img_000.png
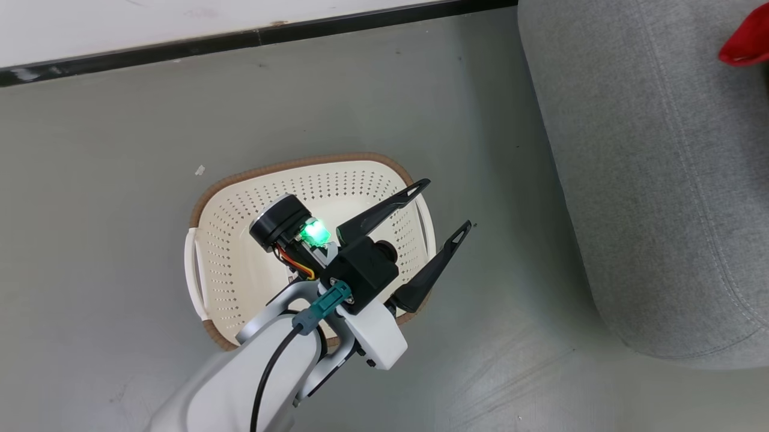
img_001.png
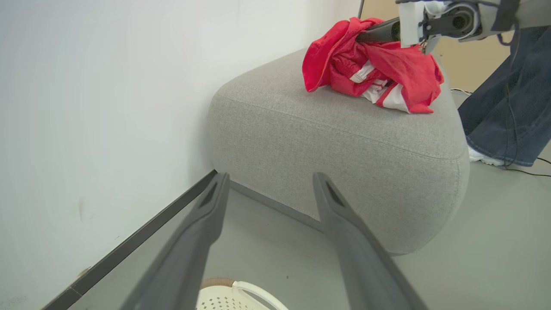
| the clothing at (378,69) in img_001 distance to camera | 13.5 inches |
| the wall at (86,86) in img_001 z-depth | 12.5 inches |
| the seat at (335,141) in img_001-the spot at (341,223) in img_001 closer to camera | the spot at (341,223) in img_001 |
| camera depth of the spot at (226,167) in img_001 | 20.9 inches |
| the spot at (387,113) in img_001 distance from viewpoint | 14.3 inches |
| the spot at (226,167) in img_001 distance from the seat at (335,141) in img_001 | 11.3 inches |
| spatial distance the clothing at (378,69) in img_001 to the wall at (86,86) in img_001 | 18.5 inches |
